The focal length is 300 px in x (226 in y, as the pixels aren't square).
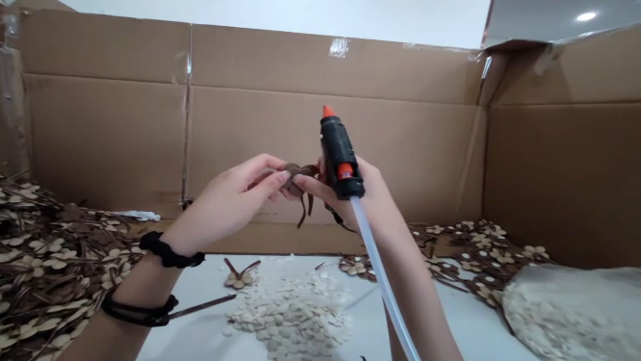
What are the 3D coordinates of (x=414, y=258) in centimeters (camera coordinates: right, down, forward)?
(7.3, 8.0, 26.1)

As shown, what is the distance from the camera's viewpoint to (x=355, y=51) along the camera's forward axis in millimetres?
674

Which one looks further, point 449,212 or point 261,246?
point 449,212

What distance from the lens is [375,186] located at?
27.4 centimetres

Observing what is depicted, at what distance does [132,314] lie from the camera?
0.220 metres

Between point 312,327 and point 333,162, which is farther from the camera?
point 312,327

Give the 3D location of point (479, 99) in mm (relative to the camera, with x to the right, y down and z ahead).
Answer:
(400, -273, 781)

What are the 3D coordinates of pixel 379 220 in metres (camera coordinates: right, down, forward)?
(0.047, 0.042, 0.261)

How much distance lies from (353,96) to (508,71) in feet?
1.284

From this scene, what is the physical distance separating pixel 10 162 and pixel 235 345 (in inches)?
26.34

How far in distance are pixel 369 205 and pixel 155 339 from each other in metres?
0.363

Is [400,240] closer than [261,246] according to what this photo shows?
Yes

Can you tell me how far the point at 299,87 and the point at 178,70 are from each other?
0.281 meters

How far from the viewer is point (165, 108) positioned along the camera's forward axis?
64.0 centimetres

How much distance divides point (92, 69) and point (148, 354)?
683 millimetres

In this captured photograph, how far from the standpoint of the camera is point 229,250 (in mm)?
622

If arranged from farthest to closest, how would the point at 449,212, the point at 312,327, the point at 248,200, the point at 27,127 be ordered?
the point at 449,212
the point at 27,127
the point at 312,327
the point at 248,200

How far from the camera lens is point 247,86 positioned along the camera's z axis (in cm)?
65.8

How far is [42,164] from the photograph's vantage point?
626 millimetres

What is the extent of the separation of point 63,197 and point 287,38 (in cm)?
72.8

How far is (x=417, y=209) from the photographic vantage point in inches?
34.96

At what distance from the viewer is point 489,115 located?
31.55 inches

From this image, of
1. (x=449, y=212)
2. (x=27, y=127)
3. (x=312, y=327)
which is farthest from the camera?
(x=449, y=212)
